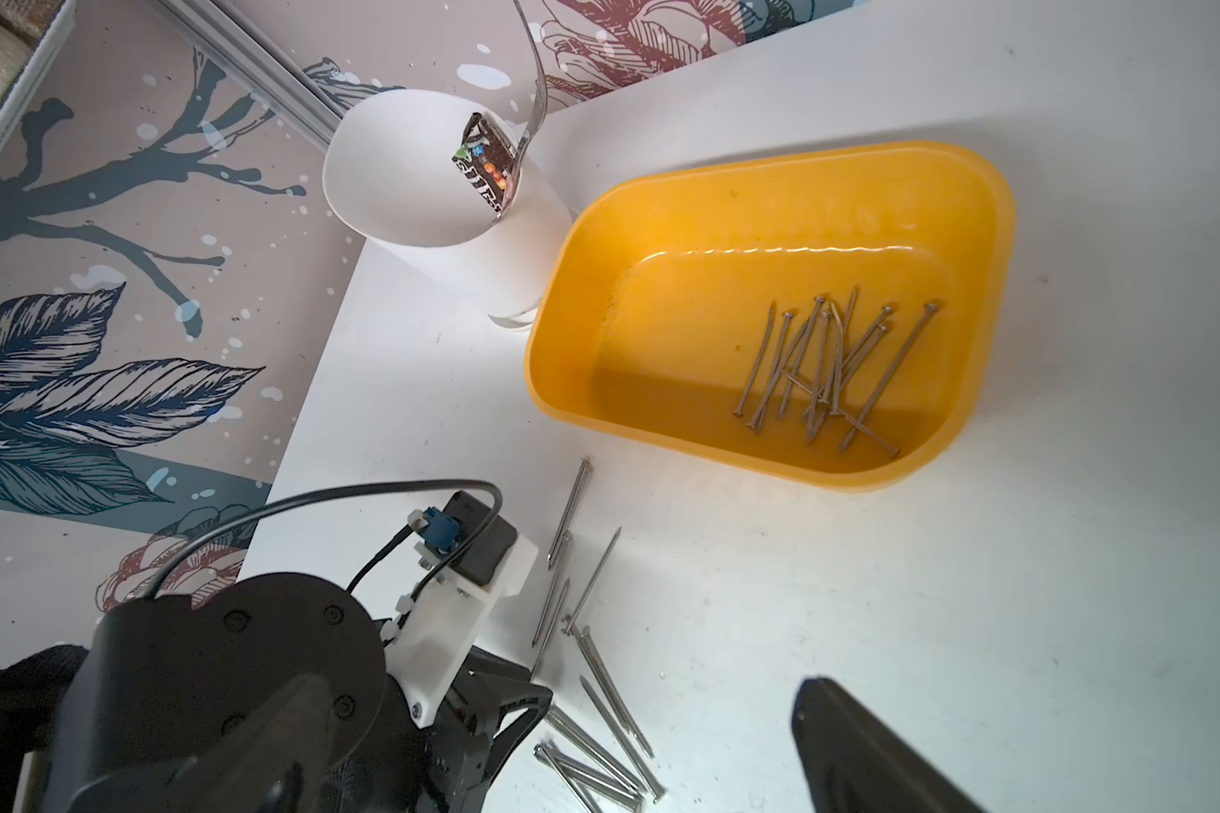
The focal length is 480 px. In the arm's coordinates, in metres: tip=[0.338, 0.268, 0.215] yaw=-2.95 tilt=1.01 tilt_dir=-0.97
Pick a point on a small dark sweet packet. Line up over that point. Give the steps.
Small dark sweet packet: at (486, 167)
Going straight down, the gripper lands at: (773, 680)
Error right in the image ~ -0.134 m
Error up in the image ~ 0.330 m
Image right, in the arm's axes = (cos(yaw), sin(yaw)) = (cos(-2.95), sin(-2.95)) = (-0.982, -0.190)
Image up, in the arm's axes = (-sin(yaw), cos(yaw)) = (0.190, -0.982)
Move = error right * image right + error up * image up = -0.134 * (-0.982, -0.190) + 0.330 * (0.190, -0.982) = (0.194, -0.299) m
New position = tip + move = (0.338, 0.268) + (0.194, -0.299) = (0.532, -0.031) m
Distance to move = sqrt(0.194**2 + (-0.299)**2) = 0.356 m
Lined up to begin with (within 0.02 m)? 0.356 >= 0.02, so no
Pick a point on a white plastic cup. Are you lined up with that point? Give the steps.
White plastic cup: at (391, 179)
Going straight down, the gripper lands at: (773, 680)
Error right in the image ~ -0.194 m
Error up in the image ~ 0.319 m
Image right, in the arm's axes = (cos(yaw), sin(yaw)) = (cos(-2.95), sin(-2.95)) = (-0.982, -0.190)
Image up, in the arm's axes = (-sin(yaw), cos(yaw)) = (0.190, -0.982)
Move = error right * image right + error up * image up = -0.194 * (-0.982, -0.190) + 0.319 * (0.190, -0.982) = (0.251, -0.276) m
New position = tip + move = (0.338, 0.268) + (0.251, -0.276) = (0.589, -0.008) m
Distance to move = sqrt(0.251**2 + (-0.276)**2) = 0.373 m
Lined up (within 0.02 m)? 0.373 >= 0.02, so no
